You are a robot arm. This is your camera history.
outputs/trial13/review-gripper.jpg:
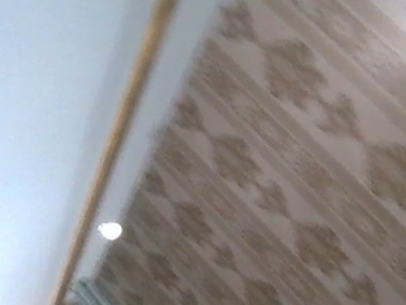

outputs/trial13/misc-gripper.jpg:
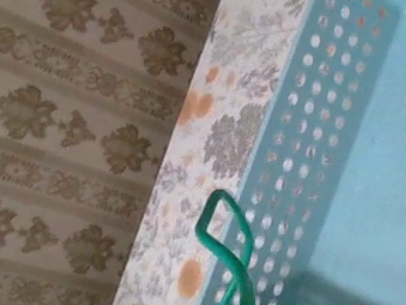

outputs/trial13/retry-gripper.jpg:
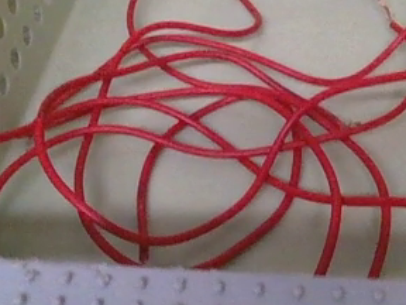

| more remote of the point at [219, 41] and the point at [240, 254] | The point at [219, 41] |
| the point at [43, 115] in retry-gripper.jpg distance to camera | 0.20 m |
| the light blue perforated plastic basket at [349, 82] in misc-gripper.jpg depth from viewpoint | 0.41 m |
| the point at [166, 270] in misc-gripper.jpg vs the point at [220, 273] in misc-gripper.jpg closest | The point at [220, 273] in misc-gripper.jpg |
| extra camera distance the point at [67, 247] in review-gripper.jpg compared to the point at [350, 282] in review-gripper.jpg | 3.01 m |
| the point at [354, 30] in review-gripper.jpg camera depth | 0.45 m |
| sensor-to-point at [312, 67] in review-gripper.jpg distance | 0.49 m |
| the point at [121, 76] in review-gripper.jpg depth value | 2.70 m |
